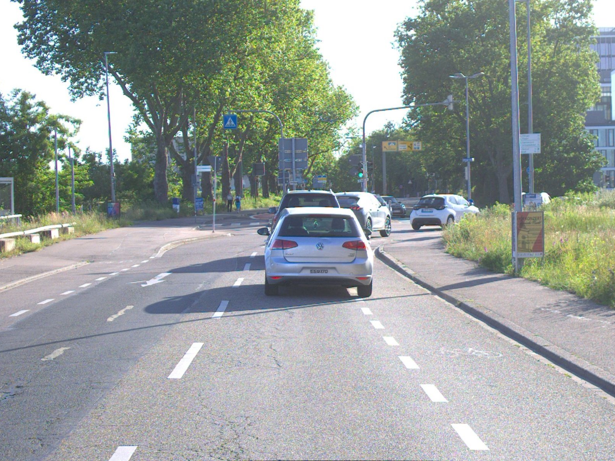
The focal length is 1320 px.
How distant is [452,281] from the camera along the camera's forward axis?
25.9 m

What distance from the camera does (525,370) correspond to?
1271 cm

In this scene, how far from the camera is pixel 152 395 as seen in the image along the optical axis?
10617 mm

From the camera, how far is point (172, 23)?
3145 inches

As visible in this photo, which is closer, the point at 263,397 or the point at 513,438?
the point at 513,438

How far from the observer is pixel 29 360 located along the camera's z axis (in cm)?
1369

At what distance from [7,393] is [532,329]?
733cm

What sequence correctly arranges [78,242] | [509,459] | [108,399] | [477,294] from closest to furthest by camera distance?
[509,459], [108,399], [477,294], [78,242]

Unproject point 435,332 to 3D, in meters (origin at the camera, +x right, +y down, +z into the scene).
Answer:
(1.58, 1.26, 16.27)

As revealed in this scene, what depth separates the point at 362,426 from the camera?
9221mm

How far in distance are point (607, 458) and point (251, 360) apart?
5.43 m

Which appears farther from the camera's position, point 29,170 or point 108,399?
point 29,170

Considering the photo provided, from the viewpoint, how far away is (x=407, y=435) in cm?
890

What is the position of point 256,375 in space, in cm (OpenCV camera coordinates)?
(-46, 129, 1183)

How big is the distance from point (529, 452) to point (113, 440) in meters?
2.70

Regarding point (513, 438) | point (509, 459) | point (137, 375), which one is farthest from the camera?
point (137, 375)

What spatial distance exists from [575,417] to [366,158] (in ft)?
204

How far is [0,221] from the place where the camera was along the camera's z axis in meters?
46.2

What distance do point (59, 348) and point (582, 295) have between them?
922 centimetres

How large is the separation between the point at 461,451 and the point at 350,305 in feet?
38.0

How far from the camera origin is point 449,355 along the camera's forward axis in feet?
45.4

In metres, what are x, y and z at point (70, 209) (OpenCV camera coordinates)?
(-10.65, -0.94, 59.28)

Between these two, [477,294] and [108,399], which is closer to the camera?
[108,399]
